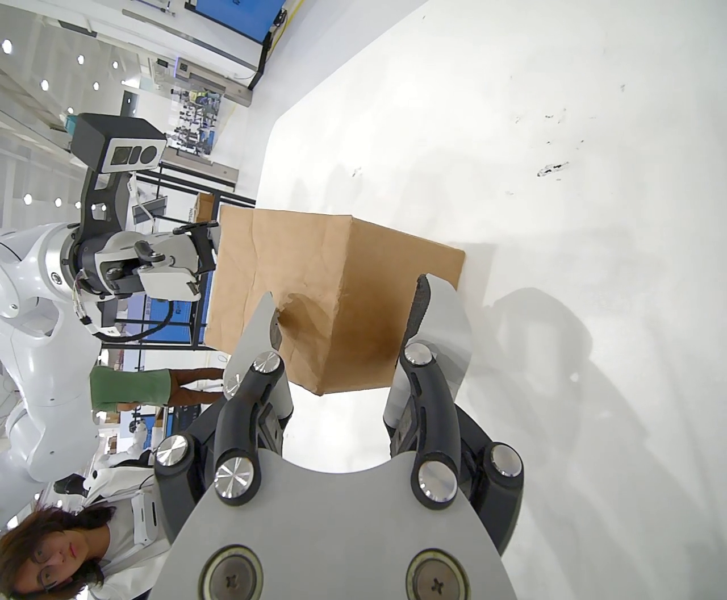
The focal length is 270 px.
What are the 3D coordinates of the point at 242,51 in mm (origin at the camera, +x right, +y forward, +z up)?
(-1167, 3152, 2935)

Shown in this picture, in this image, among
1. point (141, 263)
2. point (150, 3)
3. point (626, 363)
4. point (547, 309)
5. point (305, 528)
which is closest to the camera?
point (305, 528)

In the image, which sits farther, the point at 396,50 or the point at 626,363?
the point at 396,50

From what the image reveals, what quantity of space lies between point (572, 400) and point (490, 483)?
0.07 metres

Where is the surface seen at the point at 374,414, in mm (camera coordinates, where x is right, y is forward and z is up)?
(25, 209, -92)

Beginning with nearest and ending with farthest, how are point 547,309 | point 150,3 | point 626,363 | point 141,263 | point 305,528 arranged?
point 305,528 < point 626,363 < point 547,309 < point 141,263 < point 150,3

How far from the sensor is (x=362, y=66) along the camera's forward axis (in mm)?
277

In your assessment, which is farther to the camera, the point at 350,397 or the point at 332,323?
the point at 350,397

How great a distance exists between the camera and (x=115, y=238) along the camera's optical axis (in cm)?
22.8

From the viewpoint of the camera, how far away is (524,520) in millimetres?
113

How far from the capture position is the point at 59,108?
3531 mm

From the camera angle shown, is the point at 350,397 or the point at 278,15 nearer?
the point at 350,397

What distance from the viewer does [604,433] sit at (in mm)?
94

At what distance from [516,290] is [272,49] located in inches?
173.06

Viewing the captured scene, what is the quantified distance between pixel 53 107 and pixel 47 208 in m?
1.41

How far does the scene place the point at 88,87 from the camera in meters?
3.52

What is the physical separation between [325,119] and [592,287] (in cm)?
35.1

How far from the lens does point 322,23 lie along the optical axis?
2.03m

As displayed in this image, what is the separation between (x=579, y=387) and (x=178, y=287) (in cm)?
22.1

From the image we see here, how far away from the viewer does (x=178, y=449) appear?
0.07m

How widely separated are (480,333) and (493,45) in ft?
0.56

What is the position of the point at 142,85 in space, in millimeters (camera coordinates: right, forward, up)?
(-2722, 3620, 2915)

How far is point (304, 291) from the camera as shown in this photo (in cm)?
12.1
